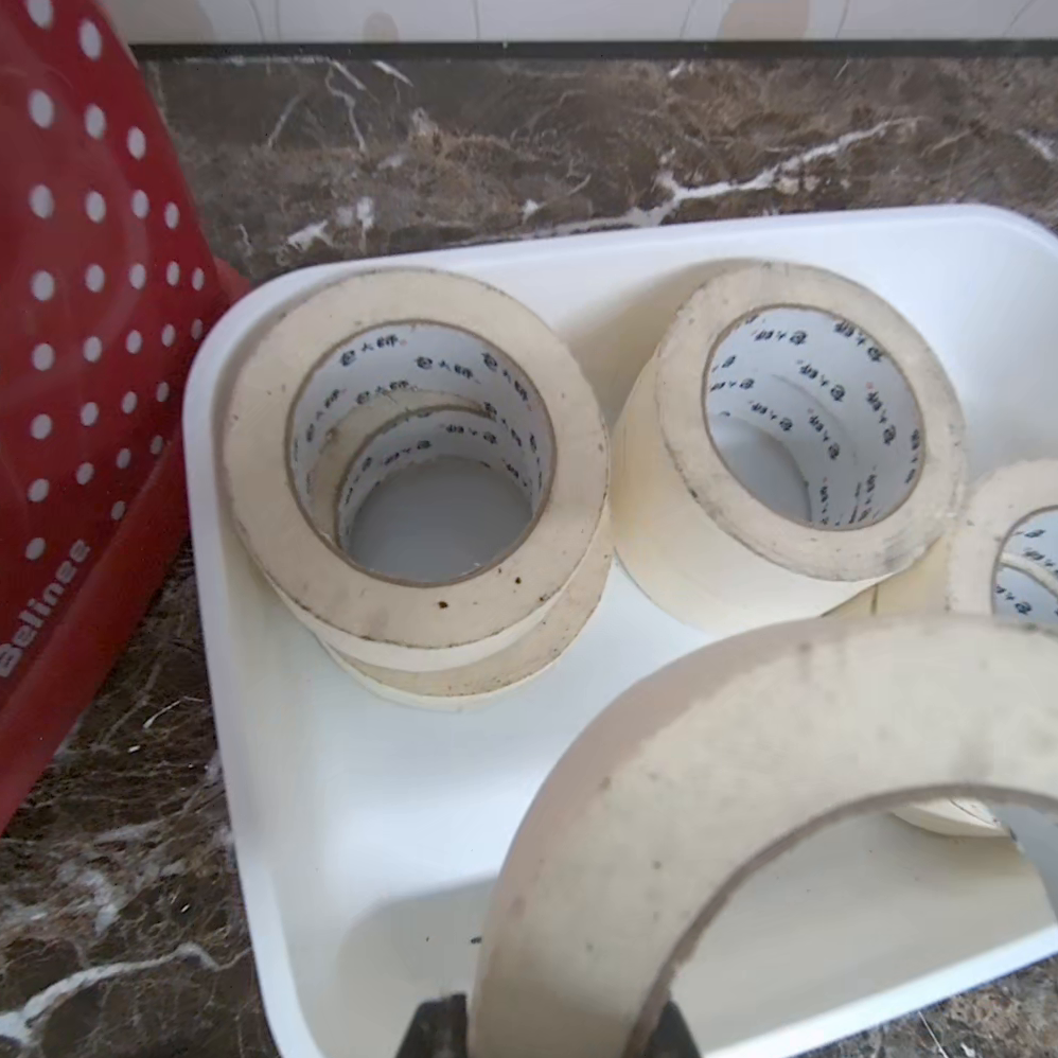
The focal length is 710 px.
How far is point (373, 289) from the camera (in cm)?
22.3
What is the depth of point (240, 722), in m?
0.192
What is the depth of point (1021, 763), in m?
0.080
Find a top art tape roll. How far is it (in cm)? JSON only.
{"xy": [796, 389], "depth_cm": 29.1}
